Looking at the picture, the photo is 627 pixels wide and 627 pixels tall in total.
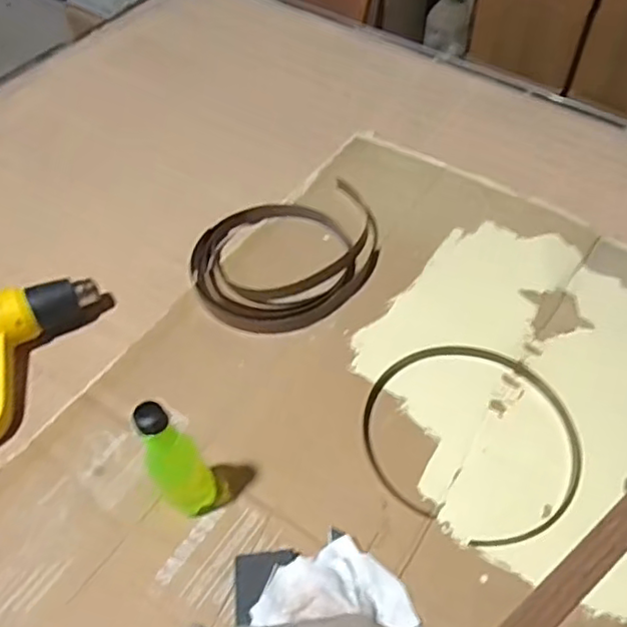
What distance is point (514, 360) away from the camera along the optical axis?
83.7 cm

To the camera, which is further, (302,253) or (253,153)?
(253,153)

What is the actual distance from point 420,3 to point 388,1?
11.4 centimetres

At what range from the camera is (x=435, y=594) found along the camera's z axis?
66.3 cm

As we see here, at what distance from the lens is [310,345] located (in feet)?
2.831

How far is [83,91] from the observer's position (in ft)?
3.840

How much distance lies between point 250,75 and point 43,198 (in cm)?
42.8

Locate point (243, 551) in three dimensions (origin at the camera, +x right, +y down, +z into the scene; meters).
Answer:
(-0.078, 0.269, 0.702)

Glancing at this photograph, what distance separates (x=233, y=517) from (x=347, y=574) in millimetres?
148

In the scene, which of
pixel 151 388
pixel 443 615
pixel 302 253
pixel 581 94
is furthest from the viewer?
pixel 581 94

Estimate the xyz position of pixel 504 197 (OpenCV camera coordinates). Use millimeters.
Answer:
(313, -189, 1017)

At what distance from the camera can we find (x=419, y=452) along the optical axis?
2.520ft

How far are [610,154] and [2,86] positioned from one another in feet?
3.605

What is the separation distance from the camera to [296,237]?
973 mm

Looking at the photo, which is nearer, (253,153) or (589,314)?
(589,314)

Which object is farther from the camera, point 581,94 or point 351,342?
point 581,94

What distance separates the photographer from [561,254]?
0.939m

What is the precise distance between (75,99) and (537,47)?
1349 mm

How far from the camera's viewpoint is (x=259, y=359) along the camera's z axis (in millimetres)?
853

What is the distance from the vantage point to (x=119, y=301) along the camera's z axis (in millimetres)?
931

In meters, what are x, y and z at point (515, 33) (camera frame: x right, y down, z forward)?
(0.601, -0.829, 1.863)

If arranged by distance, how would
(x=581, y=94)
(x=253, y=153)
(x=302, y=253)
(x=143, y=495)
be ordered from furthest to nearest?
(x=581, y=94), (x=253, y=153), (x=302, y=253), (x=143, y=495)

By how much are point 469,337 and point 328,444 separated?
253mm
